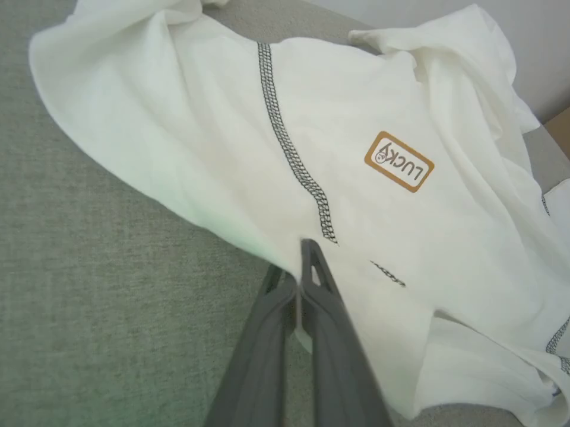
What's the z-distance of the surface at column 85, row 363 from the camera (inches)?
3.8 in
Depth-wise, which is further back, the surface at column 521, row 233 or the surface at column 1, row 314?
the surface at column 521, row 233
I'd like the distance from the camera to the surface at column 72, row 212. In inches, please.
4.5 in
